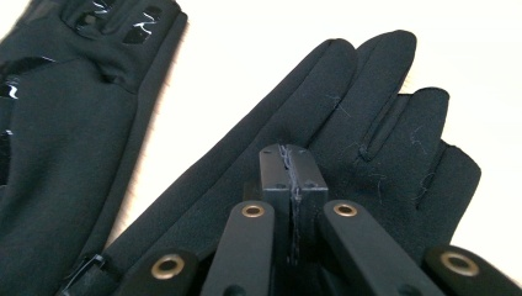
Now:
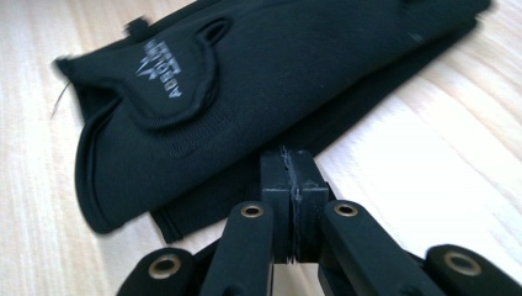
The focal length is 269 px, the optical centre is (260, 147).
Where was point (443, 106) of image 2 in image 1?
[218, 120]
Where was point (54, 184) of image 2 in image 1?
out of view
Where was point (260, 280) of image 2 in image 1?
on the gripper
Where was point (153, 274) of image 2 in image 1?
on the gripper
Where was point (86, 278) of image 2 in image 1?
out of view
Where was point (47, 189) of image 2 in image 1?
out of view
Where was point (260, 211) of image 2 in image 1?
on the gripper
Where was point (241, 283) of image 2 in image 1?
on the gripper
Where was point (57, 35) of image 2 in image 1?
out of view
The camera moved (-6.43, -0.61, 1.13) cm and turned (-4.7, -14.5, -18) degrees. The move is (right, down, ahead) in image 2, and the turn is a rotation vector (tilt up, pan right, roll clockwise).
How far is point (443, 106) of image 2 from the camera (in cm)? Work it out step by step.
Match in image 1: (218, 120)
Lens distortion: small
With the camera's turn undone = (218, 120) rotated by (4.7, 14.5, 18) degrees = (299, 97)
Parallax in x = 299 - 443 = -144 px
Pixels from centre = 299 - 260 = 39 px
Depth = (focal length * move right - pixels from centre * move ahead) / parallax = (269 * (-6.43) - 39 * 1.13) / (-144) = (-1729.67 - 44.07) / (-144) = -1773.74 / (-144) = 12.3 cm
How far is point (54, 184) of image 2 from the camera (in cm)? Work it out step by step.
Match in image 1: out of view, so can't triangulate
Depth ≈ 12.4 cm
